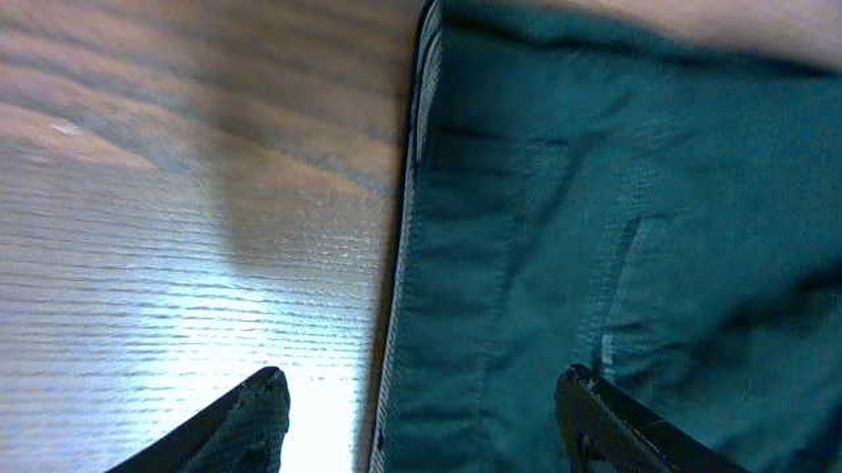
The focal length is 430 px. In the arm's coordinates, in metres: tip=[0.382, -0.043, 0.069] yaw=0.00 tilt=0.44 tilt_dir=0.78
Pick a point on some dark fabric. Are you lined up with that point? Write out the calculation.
Dark fabric: at (621, 250)
Where the gripper would land: (356, 292)
Offset right in the picture ≈ 0.126 m
Offset up in the picture ≈ 0.013 m
Picture right, in the arm's axes = (cos(yaw), sin(yaw)) = (cos(0.00), sin(0.00)) = (1.000, 0.000)
Picture up, in the arm's axes = (-sin(yaw), cos(yaw)) = (0.000, 1.000)
Move = offset right × picture right + offset up × picture up = 0.126 × (1.000, 0.000) + 0.013 × (0.000, 1.000) = (0.126, 0.013) m
Target = tip + move = (0.382, -0.043) + (0.126, 0.013) = (0.508, -0.030) m
Length of the move = √(0.126² + 0.013²) = 0.127 m
Lined up (within 0.02 m)? 0.127 ≥ 0.02, so no
